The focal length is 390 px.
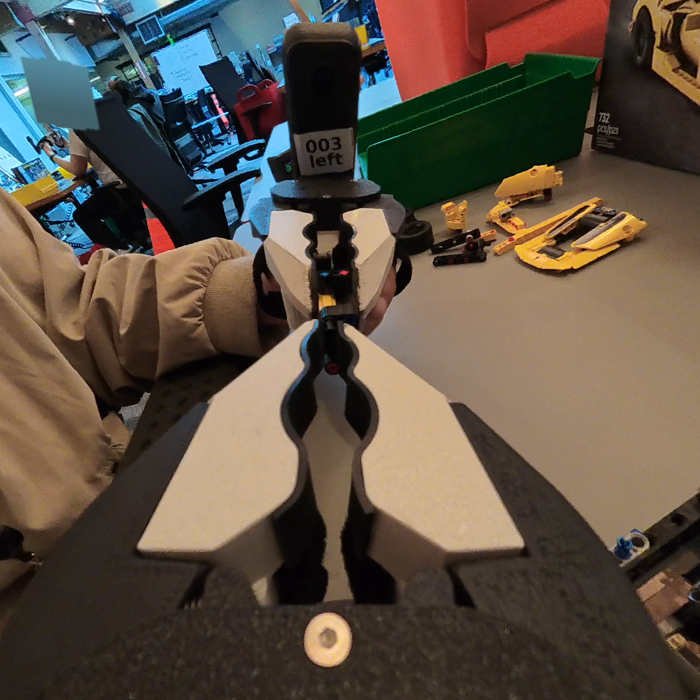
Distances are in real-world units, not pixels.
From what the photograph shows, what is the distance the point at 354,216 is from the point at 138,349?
28.2 cm

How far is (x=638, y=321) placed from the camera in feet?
0.977

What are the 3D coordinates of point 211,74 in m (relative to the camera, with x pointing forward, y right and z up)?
(2.913, -1.015, 1.971)

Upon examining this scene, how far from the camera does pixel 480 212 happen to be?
513 mm

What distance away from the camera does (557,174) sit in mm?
454

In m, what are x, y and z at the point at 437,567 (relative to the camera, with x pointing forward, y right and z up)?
(0.062, 0.014, -0.035)

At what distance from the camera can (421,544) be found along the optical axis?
64 mm

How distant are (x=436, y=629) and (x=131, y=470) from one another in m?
0.061

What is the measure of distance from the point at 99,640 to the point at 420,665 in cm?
4.2

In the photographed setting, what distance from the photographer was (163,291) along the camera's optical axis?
366mm

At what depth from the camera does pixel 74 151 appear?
284.7 centimetres

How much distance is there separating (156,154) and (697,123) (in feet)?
4.653

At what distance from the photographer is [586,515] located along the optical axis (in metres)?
0.206

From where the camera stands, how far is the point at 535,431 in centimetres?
25.2

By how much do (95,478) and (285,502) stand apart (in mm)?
343

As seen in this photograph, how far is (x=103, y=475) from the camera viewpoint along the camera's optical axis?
332 millimetres

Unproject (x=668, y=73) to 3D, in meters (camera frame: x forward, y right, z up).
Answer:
(0.419, 0.313, 0.271)

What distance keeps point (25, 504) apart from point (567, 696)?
1.192ft
